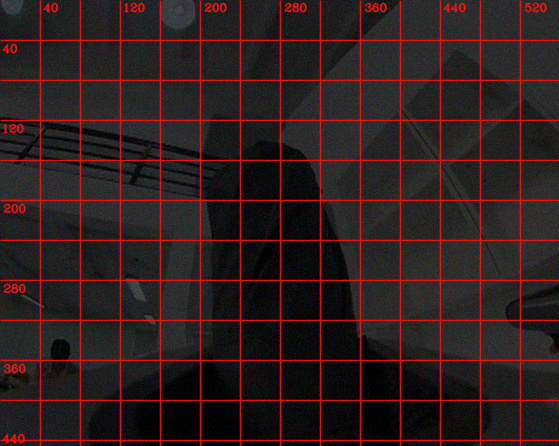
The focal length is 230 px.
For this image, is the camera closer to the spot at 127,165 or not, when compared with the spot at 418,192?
no

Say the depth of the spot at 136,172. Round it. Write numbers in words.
two hundred thirty-seven centimetres

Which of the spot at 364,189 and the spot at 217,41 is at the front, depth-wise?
the spot at 364,189

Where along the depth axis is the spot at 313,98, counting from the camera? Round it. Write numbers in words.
two hundred sixteen centimetres

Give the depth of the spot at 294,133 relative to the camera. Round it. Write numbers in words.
two hundred forty-two centimetres

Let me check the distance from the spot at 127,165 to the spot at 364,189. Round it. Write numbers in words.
two hundred sixty-two centimetres

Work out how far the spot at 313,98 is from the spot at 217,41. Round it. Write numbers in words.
three hundred twenty-six centimetres

